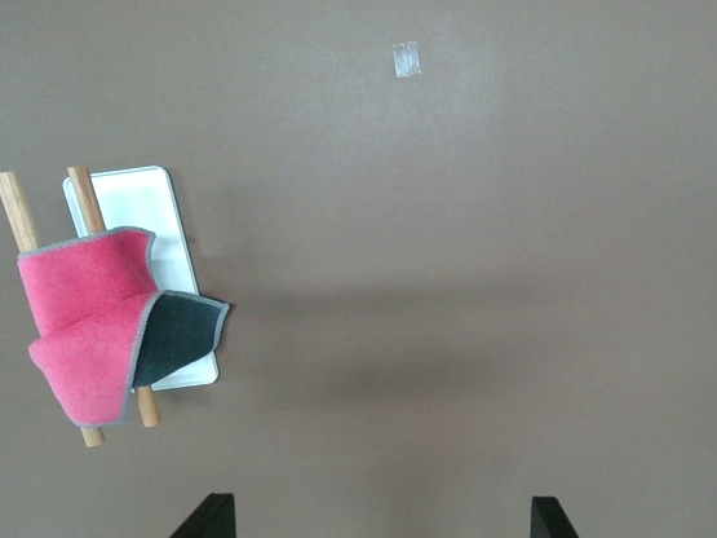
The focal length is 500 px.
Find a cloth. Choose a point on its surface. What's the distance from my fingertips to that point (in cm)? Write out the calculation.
Where the fingertips would meet: at (386, 505), depth ≈ 16.4 cm
Cloth: at (116, 335), depth ≈ 43.0 cm
Ahead = object depth − fingertip depth = 43.0 − 16.4 = 26.6 cm
Right of the fingertips ≈ -24.9 cm
Down from the fingertips ≈ -4.5 cm
Total distance = √(ahead² + right² + down²) = √(26.6² + (-24.9)² + (-4.5)²) = 36.7 cm
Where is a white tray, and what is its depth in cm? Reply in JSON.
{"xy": [136, 197], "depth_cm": 51.7}
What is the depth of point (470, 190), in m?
0.526
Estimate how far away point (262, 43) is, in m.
0.483
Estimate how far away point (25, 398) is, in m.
0.582
